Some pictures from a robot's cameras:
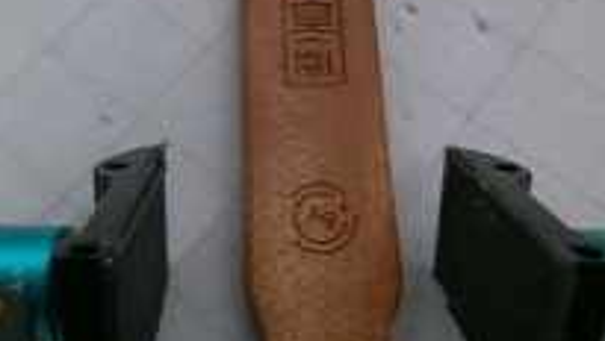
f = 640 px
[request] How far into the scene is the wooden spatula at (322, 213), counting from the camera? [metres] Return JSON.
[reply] {"value_m": 0.106}
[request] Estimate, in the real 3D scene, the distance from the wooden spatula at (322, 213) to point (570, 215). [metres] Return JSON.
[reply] {"value_m": 0.046}
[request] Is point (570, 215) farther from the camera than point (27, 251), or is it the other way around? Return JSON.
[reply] {"value": "point (570, 215)"}
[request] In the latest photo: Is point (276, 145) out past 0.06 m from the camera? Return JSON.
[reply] {"value": true}
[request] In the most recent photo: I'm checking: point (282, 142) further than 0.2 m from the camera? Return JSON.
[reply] {"value": false}
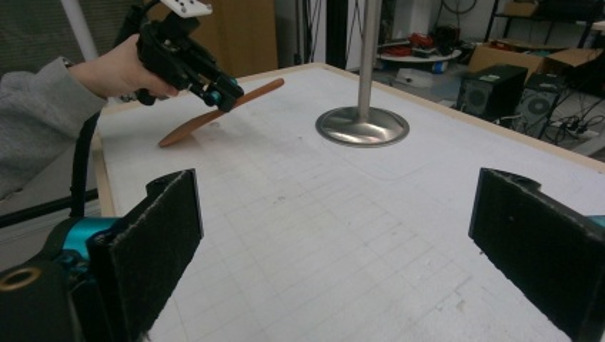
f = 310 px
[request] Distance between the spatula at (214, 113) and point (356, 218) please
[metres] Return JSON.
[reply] {"value_m": 0.264}
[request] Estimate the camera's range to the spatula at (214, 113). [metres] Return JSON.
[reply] {"value_m": 0.454}
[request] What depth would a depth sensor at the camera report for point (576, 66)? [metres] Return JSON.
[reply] {"value_m": 2.002}
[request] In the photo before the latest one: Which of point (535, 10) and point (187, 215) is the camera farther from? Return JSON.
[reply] {"value": "point (535, 10)"}
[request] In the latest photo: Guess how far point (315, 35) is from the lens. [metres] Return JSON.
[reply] {"value_m": 1.572}
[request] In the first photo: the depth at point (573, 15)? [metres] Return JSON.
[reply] {"value_m": 0.134}
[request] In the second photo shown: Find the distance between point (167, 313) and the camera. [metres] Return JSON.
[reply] {"value_m": 0.237}
